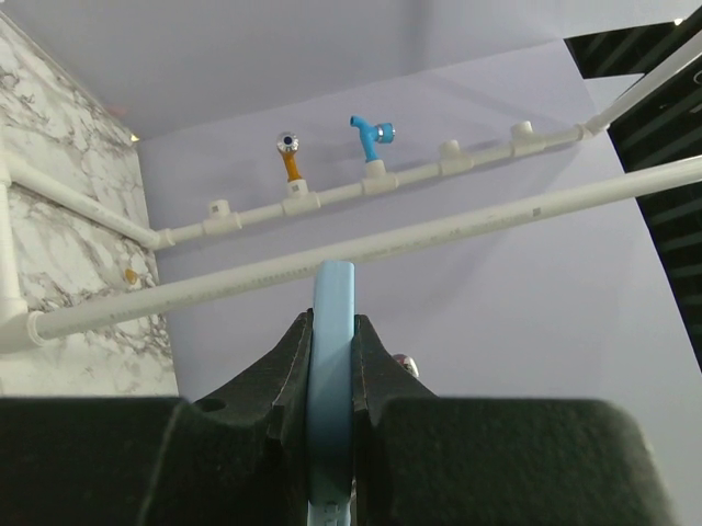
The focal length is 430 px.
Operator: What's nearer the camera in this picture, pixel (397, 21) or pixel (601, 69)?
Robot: Pixel (397, 21).
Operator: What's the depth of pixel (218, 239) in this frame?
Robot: About 84.8 cm.
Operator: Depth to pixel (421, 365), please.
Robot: About 79.9 cm.
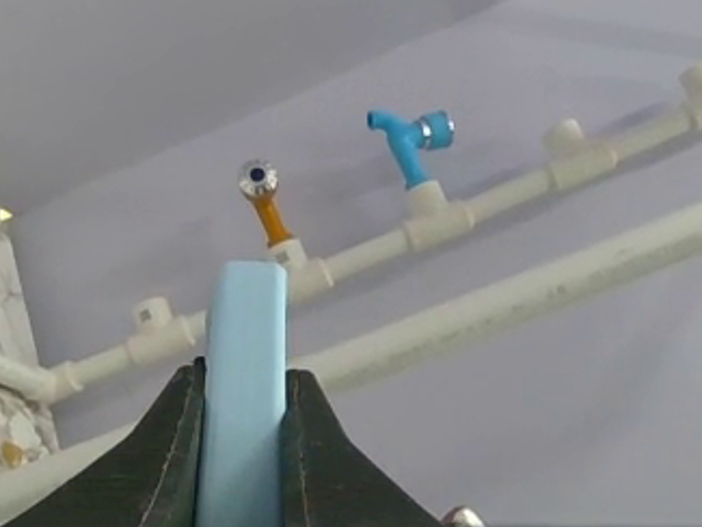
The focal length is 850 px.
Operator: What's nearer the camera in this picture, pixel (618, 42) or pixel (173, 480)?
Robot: Pixel (173, 480).
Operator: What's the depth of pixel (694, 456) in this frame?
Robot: About 78.1 cm.
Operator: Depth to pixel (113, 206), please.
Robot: About 97.7 cm.
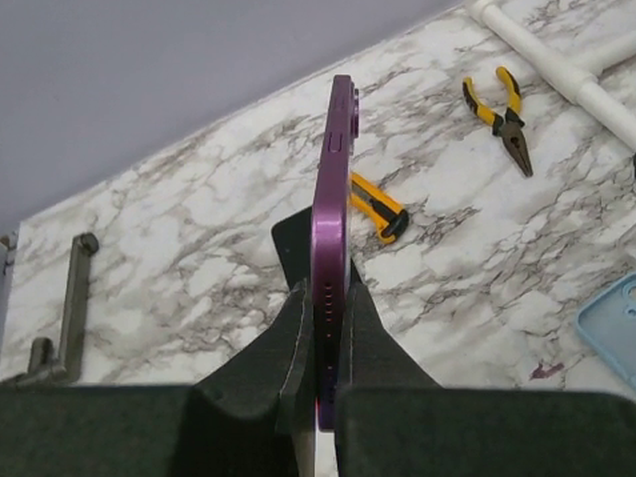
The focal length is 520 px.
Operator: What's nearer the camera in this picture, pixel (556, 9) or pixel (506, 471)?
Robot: Pixel (506, 471).
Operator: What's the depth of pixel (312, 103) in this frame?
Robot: About 68.9 cm.
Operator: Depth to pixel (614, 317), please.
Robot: About 39.4 cm.
